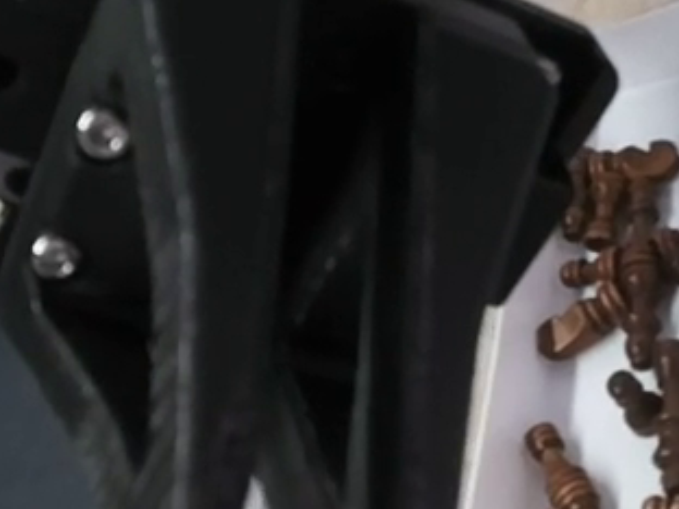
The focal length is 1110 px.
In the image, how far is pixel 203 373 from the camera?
10.3cm

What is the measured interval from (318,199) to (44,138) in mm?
43

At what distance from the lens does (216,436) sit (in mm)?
100

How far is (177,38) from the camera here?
0.400ft

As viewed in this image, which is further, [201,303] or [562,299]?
[562,299]

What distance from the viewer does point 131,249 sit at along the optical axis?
0.147m

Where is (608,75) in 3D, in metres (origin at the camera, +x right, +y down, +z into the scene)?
(0.042, -0.028, 0.172)

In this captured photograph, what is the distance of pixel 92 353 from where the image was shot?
0.139 metres

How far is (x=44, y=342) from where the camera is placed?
142 millimetres

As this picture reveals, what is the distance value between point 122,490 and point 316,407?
0.040 meters

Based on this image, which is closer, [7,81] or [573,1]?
[7,81]

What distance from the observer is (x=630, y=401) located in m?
0.381

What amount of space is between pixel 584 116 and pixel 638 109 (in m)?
0.329

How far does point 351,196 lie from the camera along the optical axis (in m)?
0.150

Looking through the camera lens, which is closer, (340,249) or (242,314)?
(242,314)

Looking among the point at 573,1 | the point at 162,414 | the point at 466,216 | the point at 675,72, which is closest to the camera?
the point at 162,414

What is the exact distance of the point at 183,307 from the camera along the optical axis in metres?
0.107

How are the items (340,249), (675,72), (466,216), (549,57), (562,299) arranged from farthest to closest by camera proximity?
(675,72) > (562,299) > (549,57) > (340,249) > (466,216)

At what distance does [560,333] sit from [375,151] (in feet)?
0.961

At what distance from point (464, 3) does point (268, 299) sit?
6.3 cm

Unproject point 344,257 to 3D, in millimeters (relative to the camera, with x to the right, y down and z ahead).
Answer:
(1, 0, 151)

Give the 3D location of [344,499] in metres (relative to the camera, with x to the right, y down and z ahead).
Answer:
(0.001, 0.026, 0.118)
